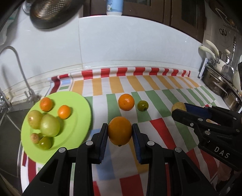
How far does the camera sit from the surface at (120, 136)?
It's about 4 in away.
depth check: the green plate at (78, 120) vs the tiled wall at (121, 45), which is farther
I think the tiled wall.
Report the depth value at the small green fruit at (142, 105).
About 9 in from the camera.
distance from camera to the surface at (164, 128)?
It's 8 in away.
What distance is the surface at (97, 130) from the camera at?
About 8 in from the camera.
